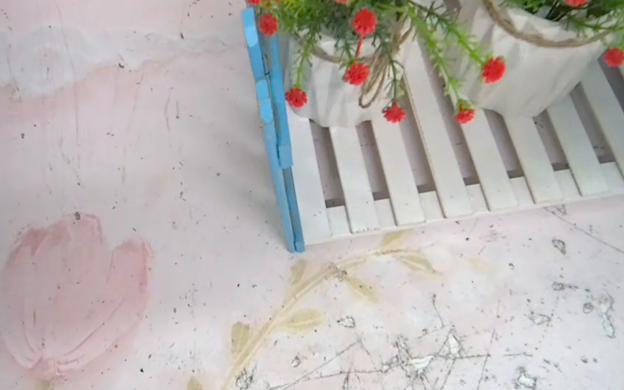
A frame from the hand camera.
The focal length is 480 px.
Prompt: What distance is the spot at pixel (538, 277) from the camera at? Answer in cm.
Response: Roughly 33.7 cm

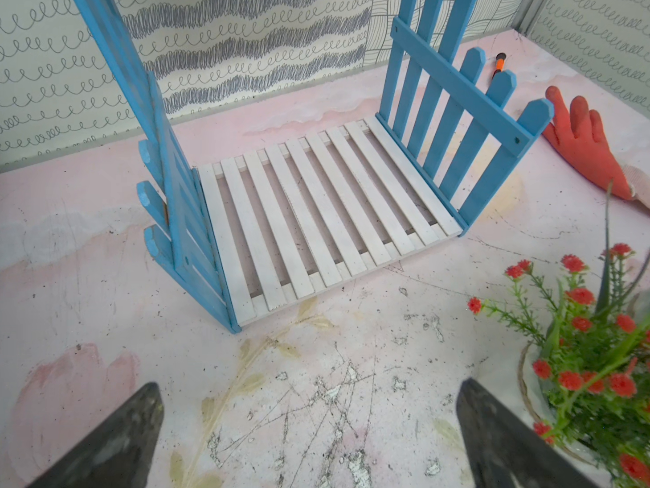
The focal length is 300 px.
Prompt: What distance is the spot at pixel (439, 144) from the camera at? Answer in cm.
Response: Roughly 35.1 cm

